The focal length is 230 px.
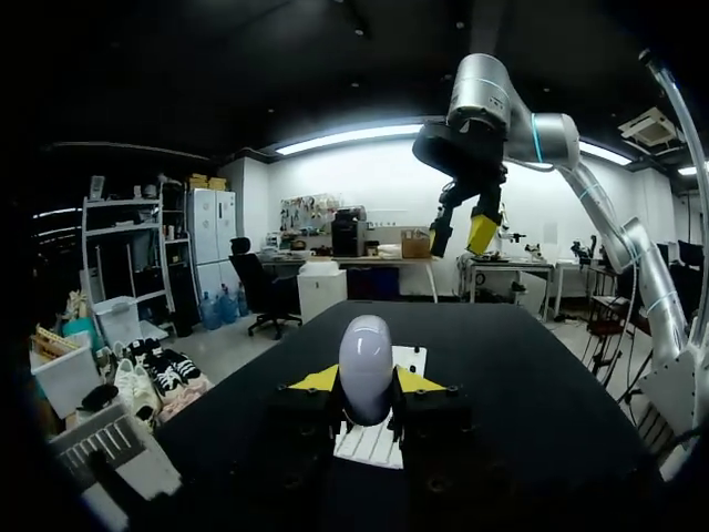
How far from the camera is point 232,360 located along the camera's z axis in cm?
175.7

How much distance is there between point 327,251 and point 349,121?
1969 mm

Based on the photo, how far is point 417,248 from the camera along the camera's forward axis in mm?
2594

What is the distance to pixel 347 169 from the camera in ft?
10.799

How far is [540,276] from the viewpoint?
2.275m

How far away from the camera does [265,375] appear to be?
38.8 centimetres

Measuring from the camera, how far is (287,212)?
366.8 centimetres

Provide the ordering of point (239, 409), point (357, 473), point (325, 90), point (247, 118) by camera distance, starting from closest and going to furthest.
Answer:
point (357, 473)
point (239, 409)
point (325, 90)
point (247, 118)

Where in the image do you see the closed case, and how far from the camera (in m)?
(366,368), 0.089 m

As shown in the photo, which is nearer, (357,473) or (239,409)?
(357,473)

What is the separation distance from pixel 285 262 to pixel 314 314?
3.154 ft

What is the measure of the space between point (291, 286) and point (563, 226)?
12.332ft

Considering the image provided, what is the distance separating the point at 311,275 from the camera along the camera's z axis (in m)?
2.377

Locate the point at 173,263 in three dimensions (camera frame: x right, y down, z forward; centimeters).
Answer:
(-259.1, -21.0, 225.7)

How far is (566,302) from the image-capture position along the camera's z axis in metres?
2.607

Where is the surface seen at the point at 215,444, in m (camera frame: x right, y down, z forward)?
(-0.205, 0.219, 0.198)

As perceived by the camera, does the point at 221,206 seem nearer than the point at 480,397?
No

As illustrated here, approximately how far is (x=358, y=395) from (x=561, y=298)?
381.9 cm
